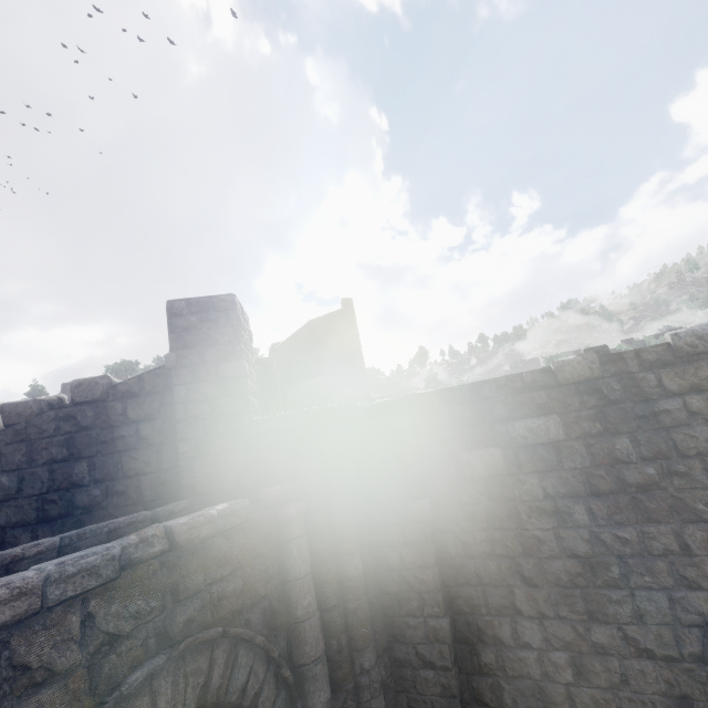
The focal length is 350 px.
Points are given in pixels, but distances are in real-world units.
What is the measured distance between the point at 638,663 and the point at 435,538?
2928mm

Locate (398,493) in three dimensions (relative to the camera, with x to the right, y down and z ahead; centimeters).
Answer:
(79, 246, 621)

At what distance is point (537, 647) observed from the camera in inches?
207

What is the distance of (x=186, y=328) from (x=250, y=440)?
2.46 meters

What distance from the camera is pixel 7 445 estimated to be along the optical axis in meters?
6.24

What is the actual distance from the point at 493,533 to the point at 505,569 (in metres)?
0.52

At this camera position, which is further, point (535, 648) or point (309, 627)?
point (535, 648)

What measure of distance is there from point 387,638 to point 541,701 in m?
2.32

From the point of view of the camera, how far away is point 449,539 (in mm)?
6012

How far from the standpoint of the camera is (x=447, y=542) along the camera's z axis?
19.8 ft

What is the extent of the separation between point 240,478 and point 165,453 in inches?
59.4

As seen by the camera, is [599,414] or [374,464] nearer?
[599,414]

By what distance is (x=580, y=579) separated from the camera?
16.8 feet

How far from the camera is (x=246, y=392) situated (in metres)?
6.58

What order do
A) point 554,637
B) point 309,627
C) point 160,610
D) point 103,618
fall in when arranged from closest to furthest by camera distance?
point 103,618, point 160,610, point 309,627, point 554,637

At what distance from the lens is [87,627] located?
2760mm

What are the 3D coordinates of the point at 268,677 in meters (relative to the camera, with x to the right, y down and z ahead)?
(-1.02, 3.84, 4.20)

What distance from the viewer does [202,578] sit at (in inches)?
149

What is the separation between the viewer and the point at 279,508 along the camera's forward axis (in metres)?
5.11

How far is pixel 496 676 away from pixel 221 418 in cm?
603

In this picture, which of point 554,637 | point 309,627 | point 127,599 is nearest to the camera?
point 127,599

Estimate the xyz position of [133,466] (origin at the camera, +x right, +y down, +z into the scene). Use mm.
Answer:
(-3967, 2018, 6363)

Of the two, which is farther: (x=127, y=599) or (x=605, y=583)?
(x=605, y=583)
